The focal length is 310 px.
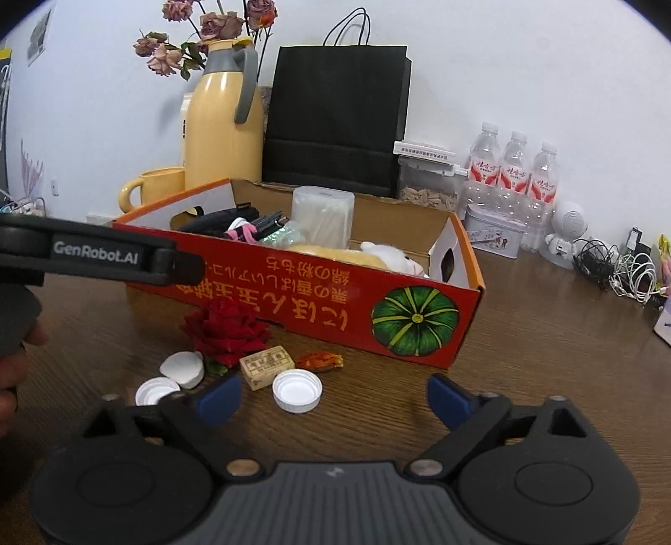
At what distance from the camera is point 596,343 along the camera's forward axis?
0.896 ft

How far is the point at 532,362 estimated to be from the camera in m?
0.238

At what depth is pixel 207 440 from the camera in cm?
6.4

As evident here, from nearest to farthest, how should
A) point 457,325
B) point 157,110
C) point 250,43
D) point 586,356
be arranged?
1. point 457,325
2. point 586,356
3. point 250,43
4. point 157,110

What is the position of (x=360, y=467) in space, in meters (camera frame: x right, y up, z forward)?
(0.005, -0.033, 0.057)

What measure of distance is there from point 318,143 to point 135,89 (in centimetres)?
73.4

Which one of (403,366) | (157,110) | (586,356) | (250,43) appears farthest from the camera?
(157,110)

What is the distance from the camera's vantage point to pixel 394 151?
1.425 feet

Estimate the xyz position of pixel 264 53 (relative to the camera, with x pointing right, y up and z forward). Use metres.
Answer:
(-0.163, 0.570, 0.531)

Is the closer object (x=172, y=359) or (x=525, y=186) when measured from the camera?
(x=172, y=359)

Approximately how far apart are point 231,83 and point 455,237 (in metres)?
0.402

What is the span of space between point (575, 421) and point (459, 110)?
2.032ft

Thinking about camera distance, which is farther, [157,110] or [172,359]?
[157,110]

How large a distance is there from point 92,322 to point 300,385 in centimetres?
20.4

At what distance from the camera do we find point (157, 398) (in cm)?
15.6

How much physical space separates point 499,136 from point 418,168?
0.225 m

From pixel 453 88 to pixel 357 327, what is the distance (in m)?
0.550

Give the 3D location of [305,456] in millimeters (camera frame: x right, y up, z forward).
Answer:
(-16, -83, 153)

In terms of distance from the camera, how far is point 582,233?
0.459 metres

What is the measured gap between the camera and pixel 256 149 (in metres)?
0.461

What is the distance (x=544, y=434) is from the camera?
6.2 cm

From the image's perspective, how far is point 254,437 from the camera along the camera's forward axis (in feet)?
0.520

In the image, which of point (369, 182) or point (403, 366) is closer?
point (403, 366)
